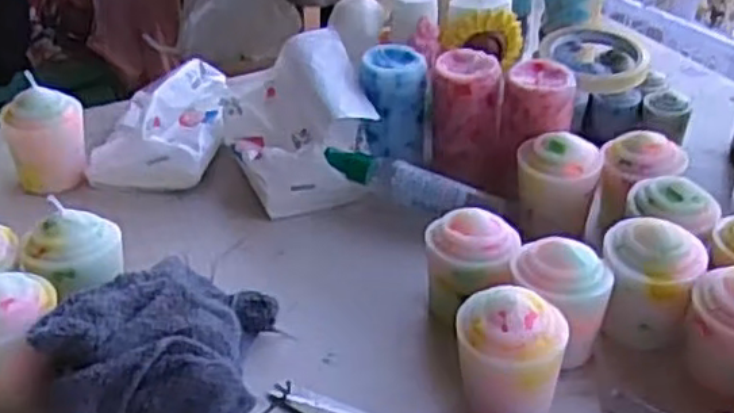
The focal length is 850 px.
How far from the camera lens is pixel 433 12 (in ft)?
2.289

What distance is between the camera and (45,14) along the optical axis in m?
1.392

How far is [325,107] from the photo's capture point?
0.610m

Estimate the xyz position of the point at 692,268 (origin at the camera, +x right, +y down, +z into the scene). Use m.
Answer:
(0.185, 0.035, 0.482)

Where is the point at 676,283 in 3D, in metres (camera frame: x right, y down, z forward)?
(0.174, 0.043, 0.477)

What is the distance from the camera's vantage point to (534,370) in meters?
0.435

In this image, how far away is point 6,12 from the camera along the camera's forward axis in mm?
1416

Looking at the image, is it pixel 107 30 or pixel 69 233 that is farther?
pixel 107 30

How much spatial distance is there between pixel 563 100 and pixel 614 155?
2.10 inches

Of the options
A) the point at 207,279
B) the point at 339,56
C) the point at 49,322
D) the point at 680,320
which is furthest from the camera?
the point at 339,56

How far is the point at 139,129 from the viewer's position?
0.631 metres

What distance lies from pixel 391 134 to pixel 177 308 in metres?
0.244

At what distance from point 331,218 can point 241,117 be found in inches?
4.48

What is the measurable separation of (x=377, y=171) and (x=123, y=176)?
0.194 meters

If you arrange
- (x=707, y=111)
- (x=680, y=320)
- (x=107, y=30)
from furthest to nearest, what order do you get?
(x=107, y=30) > (x=707, y=111) > (x=680, y=320)

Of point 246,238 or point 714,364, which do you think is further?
point 246,238

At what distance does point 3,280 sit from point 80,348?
61 millimetres

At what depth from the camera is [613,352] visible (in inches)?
20.22

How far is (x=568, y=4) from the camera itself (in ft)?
2.447

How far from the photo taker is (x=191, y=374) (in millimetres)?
445

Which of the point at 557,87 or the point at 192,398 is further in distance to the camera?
the point at 557,87

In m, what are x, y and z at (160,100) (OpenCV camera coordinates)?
(-0.159, -0.081, 0.657)

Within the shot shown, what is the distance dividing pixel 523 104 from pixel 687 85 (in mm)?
272
